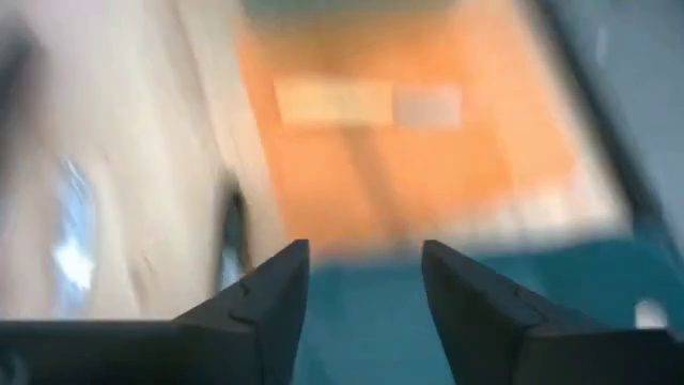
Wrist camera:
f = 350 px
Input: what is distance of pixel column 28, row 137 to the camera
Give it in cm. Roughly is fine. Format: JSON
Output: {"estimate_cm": 28}
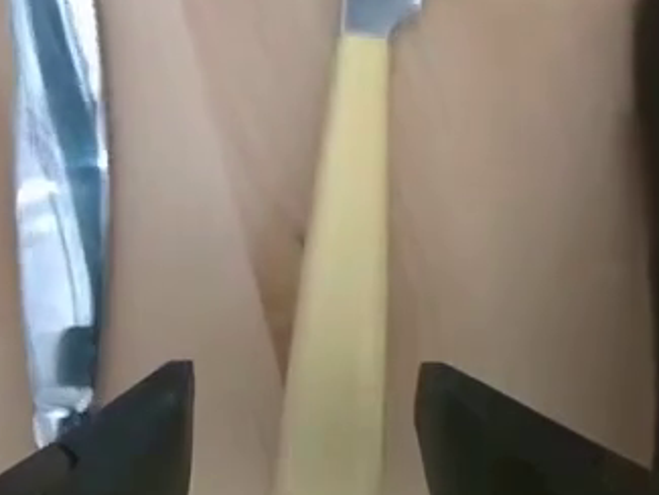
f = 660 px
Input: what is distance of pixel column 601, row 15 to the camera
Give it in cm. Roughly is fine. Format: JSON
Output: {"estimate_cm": 14}
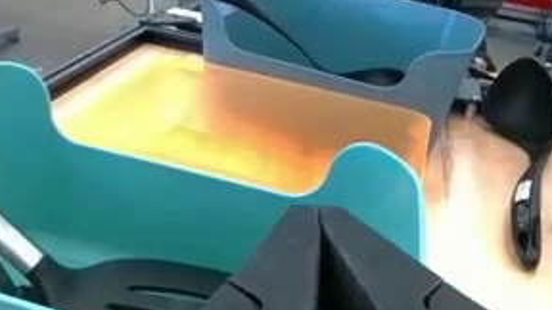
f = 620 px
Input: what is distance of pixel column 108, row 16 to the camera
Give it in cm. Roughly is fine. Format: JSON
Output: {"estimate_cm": 342}
